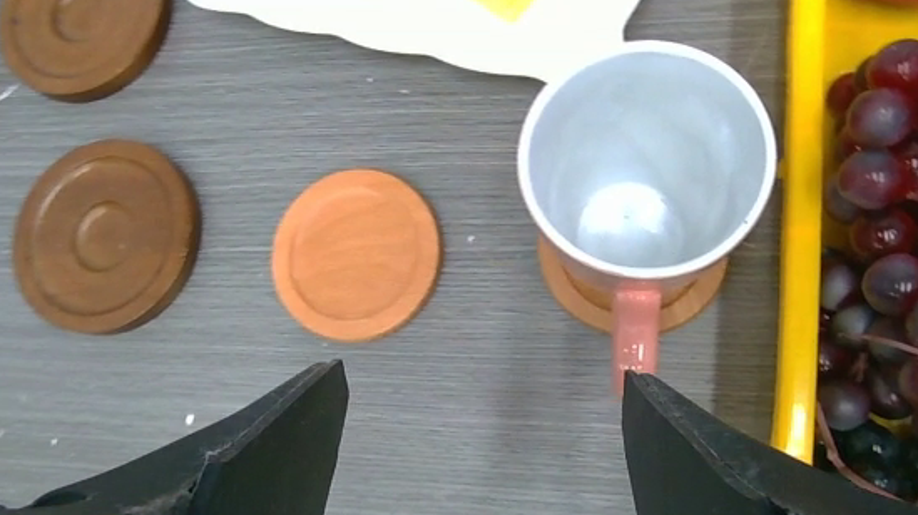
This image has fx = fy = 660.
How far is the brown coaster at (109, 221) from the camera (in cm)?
36.0
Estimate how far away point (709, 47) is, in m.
0.327
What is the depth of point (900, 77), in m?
0.221
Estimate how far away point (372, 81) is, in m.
0.354
